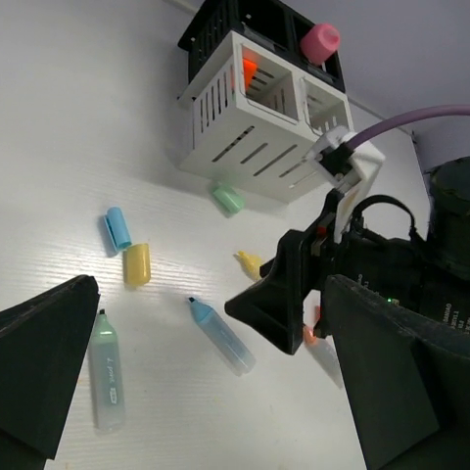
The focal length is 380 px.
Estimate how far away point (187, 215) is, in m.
0.454
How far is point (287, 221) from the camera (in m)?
0.550
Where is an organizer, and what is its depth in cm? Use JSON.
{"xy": [254, 132], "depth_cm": 40.8}
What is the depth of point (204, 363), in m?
0.400
